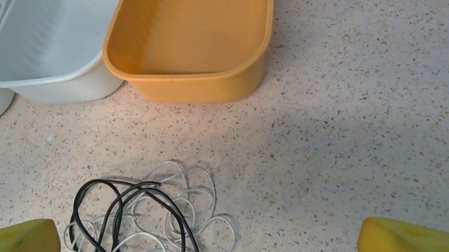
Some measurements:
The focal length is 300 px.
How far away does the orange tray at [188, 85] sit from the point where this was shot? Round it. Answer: 27cm
